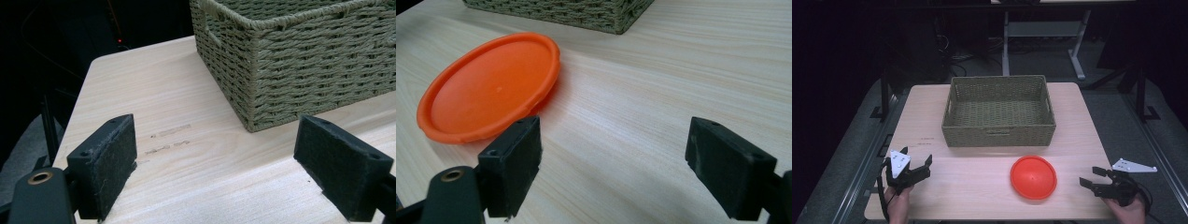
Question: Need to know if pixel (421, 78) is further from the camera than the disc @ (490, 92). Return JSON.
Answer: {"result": true}

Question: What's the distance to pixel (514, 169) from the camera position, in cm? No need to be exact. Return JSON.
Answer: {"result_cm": 7}

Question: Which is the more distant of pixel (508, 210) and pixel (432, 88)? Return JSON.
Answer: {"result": "pixel (432, 88)"}

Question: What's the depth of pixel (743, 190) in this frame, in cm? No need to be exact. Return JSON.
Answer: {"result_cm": 6}

